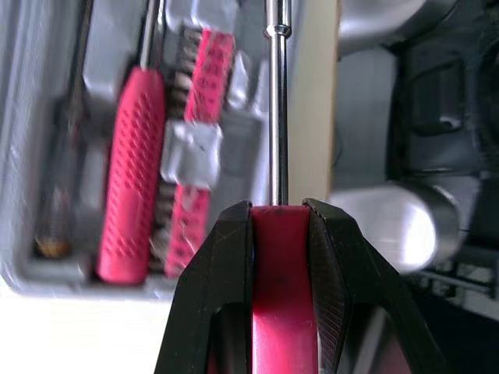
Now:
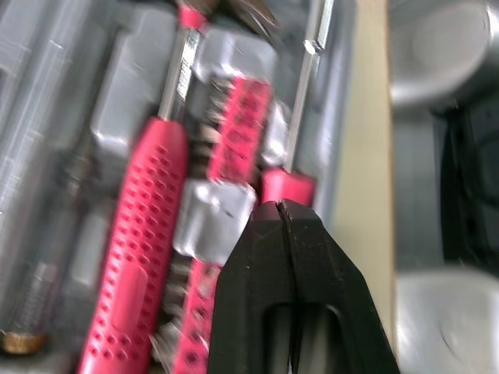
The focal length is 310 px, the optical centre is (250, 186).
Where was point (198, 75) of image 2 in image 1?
[169, 26]
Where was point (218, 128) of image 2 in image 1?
[191, 76]
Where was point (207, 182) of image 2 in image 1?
[184, 124]
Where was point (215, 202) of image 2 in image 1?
[191, 139]
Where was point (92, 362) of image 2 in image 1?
[108, 258]
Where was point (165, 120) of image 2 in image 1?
[145, 69]
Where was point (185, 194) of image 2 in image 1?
[167, 133]
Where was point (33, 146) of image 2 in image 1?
[33, 94]
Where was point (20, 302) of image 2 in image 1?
[46, 219]
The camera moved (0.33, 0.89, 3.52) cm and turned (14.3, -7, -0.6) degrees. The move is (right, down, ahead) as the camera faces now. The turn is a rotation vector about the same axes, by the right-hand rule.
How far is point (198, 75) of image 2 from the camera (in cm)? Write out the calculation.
Same point in image 1: (169, 26)
Lens distortion: small
Corrected for the turn = (169, 26) rotated by (-14.3, 7, 0.6) degrees = (215, 116)
Disparity in y = 116 - 75 = 41 px
Pixels from centre = 116 - 186 = -70 px
Depth = (focal length * move down - pixels from centre * move ahead) / disparity = (310 * 0.89 - (-70) * 3.52) / 41 = (275.9 - (-246.4)) / 41 = 522.3 / 41 = 12.7 cm
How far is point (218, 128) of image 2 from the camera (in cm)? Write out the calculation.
Same point in image 1: (191, 76)
Lens distortion: small
Corrected for the turn = (191, 76) rotated by (-14.3, 7, 0.6) degrees = (232, 158)
Disparity in y = 158 - 128 = 30 px
Pixels from centre = 158 - 186 = -28 px
Depth = (focal length * move down - pixels from centre * move ahead) / disparity = (310 * 0.89 - (-28) * 3.52) / 30 = (275.9 - (-98.56)) / 30 = 374.46 / 30 = 12.5 cm
